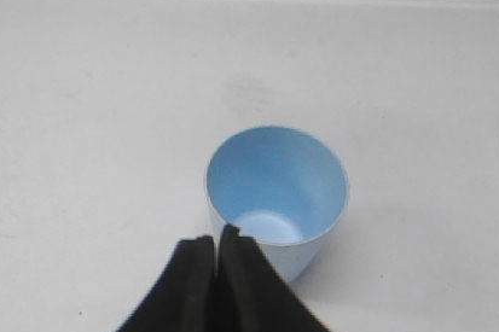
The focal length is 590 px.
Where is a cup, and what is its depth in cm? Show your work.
Location: (277, 184)
Opposite edges: (214, 154), (330, 228)
Apparent size = √((330 − 214)² + (228 − 154)²) = 138 px
Physical size ≈ 7.8 cm
Distance from the camera = focal length × physical size ÷ apparent size = 590 × 7.8 ÷ 138 = 33.3 cm
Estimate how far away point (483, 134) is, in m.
0.43
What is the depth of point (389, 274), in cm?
36.6
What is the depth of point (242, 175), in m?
0.36
